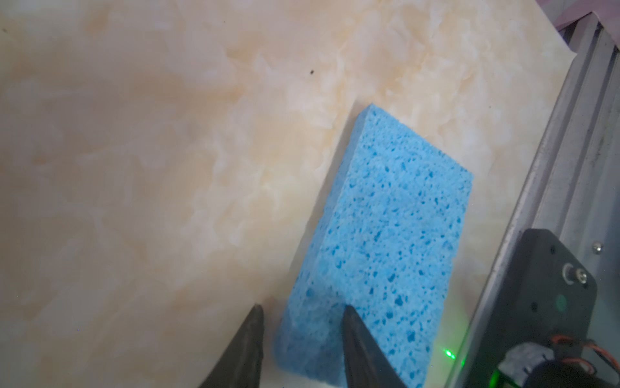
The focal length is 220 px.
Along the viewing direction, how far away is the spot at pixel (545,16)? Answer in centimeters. Close to 18.4 cm.
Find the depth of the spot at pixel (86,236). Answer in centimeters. Its depth is about 8.3 cm.
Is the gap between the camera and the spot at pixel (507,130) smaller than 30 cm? Yes.
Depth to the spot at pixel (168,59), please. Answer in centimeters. That's 9.6 cm.
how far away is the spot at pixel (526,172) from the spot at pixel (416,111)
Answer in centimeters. 10.5 cm or so.
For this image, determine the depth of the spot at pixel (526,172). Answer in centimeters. About 16.1 cm from the camera.
